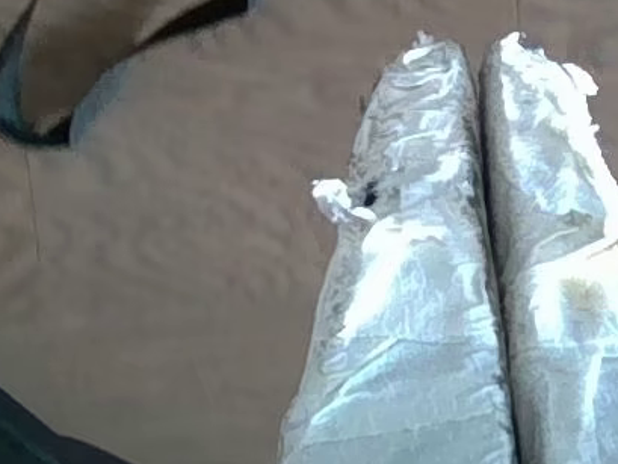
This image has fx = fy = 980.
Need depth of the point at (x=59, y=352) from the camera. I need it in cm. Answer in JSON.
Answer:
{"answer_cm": 62.3}
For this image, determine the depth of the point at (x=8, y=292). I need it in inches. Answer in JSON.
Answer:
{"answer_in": 24.5}
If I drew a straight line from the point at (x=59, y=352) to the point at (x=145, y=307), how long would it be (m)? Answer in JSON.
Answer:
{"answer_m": 0.062}
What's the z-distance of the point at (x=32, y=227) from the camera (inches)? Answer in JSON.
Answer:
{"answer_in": 24.1}
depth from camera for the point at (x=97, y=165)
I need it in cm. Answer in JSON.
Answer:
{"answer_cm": 60.1}
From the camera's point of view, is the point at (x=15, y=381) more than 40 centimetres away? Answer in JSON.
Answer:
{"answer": true}
